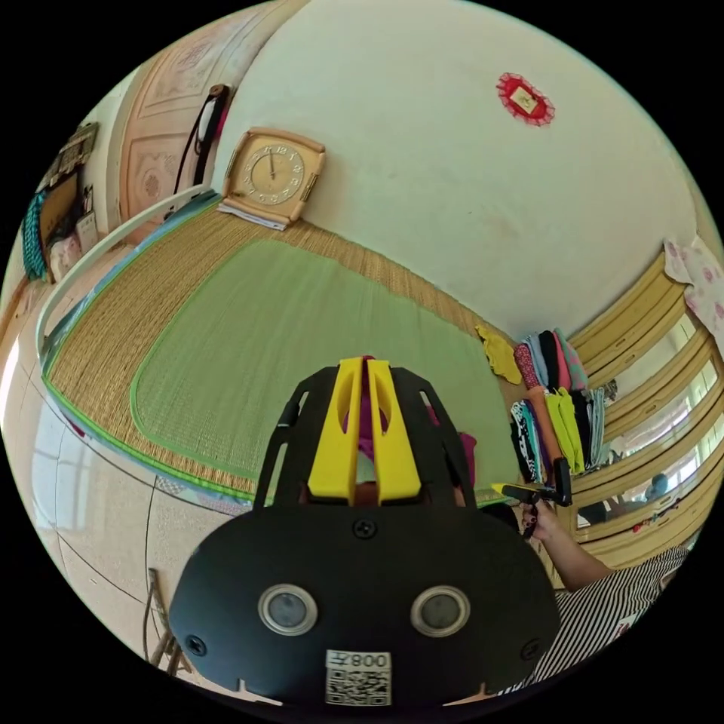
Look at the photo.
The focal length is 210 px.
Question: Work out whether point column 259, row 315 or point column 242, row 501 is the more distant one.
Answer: point column 259, row 315

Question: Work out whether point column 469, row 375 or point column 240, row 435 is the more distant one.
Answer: point column 469, row 375

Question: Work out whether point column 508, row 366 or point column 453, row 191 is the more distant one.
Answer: point column 508, row 366

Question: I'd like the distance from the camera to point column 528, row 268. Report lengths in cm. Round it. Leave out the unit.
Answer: 99

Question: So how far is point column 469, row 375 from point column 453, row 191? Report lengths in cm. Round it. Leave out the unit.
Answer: 88

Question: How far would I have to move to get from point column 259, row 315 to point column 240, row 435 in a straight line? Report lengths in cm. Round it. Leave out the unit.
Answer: 33

